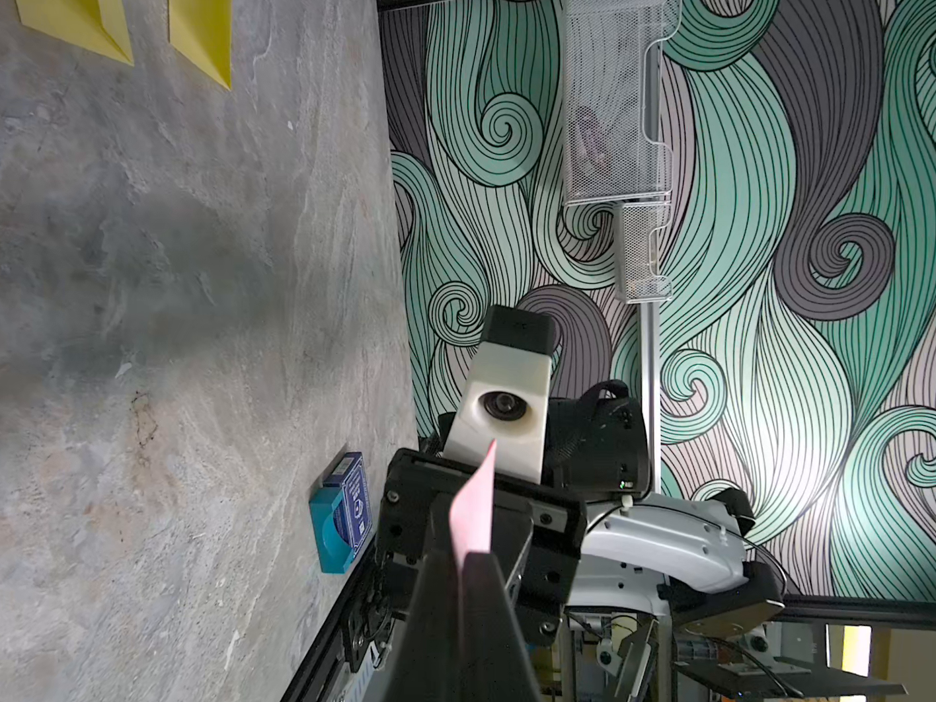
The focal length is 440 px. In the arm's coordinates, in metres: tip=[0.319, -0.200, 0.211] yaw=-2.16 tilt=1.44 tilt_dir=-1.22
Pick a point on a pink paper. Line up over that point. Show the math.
Pink paper: pixel (473, 502)
Where the gripper would land: left of the image
Error right in the image ≈ 0.004 m
Error up in the image ≈ 0.014 m
Image right, in the arm's axes = (cos(yaw), sin(yaw)) = (cos(-2.16), sin(-2.16)) = (-0.556, -0.831)
Image up, in the arm's axes = (-sin(yaw), cos(yaw)) = (0.831, -0.556)
Move = error right × image right + error up × image up = 0.004 × (-0.556, -0.831) + 0.014 × (0.831, -0.556) = (0.009, -0.011) m
Target = tip + move = (0.319, -0.200) + (0.009, -0.011) = (0.328, -0.211) m
Distance to move = √(0.009² + (-0.011)²) = 0.014 m
Lined up to begin with (within 0.02 m)? 0.014 < 0.02, so yes
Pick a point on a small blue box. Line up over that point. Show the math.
Small blue box: pixel (341, 502)
Where the gripper would land: left of the image
Error right in the image ≈ 0.340 m
Error up in the image ≈ 0.051 m
Image right, in the arm's axes = (cos(yaw), sin(yaw)) = (cos(-2.16), sin(-2.16)) = (-0.556, -0.831)
Image up, in the arm's axes = (-sin(yaw), cos(yaw)) = (0.831, -0.556)
Move = error right × image right + error up × image up = 0.340 × (-0.556, -0.831) + 0.051 × (0.831, -0.556) = (-0.147, -0.311) m
Target = tip + move = (0.319, -0.200) + (-0.147, -0.311) = (0.172, -0.511) m
Distance to move = √((-0.147)² + (-0.311)²) = 0.344 m
Lined up to begin with (within 0.02 m)? 0.344 ≥ 0.02, so no
